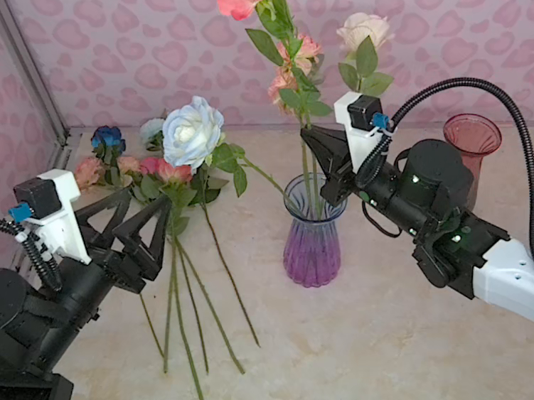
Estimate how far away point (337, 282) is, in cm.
97.2
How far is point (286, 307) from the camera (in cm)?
95.4
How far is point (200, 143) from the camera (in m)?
0.62
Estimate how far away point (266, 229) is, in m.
1.06
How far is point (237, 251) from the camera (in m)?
1.03
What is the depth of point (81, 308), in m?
0.52
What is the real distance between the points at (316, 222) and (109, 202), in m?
0.33
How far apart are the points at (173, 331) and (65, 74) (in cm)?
61.2
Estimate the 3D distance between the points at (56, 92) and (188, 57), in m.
0.32
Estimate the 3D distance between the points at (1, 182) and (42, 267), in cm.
67.3
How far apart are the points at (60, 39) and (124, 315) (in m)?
0.57
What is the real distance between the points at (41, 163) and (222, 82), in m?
0.46
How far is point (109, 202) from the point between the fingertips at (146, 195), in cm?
4.2
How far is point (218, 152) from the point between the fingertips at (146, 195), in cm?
10.1
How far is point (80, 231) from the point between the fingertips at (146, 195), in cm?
10.4
